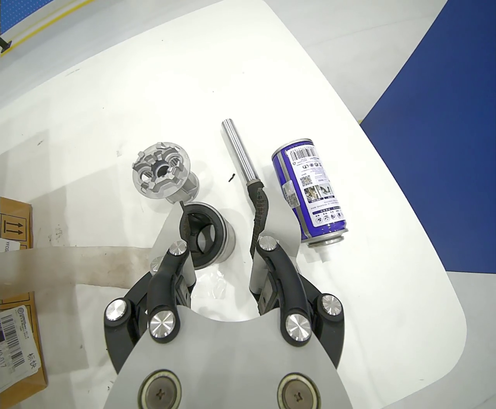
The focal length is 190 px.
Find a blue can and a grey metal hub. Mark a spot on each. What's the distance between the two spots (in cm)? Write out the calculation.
Blue can: at (307, 189), depth ≈ 15.9 cm
Grey metal hub: at (152, 182), depth ≈ 16.6 cm
Offset in the image plane ≈ 13.5 cm
Depth offset = 16.6 - 15.9 = 0.7 cm
Total distance = sqrt(offset in the image plane^2 + depth offset^2) = sqrt(13.5^2 + 0.7^2) = 13.5 cm
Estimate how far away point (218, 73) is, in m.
0.260
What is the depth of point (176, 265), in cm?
7.7
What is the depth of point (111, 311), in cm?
7.4
